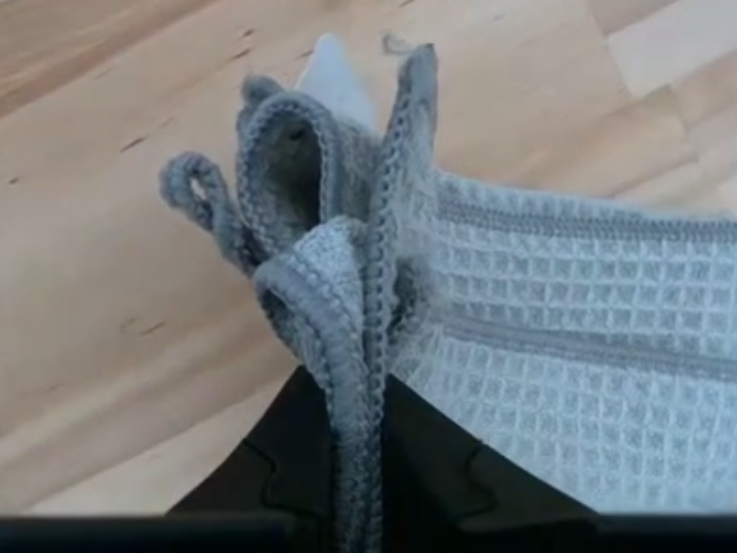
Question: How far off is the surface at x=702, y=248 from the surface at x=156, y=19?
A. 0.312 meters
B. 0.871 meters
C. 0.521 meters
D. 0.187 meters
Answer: D.

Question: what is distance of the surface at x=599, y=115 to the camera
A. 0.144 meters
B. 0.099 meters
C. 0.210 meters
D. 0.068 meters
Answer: C.

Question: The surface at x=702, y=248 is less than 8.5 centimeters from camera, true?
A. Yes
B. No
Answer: B.

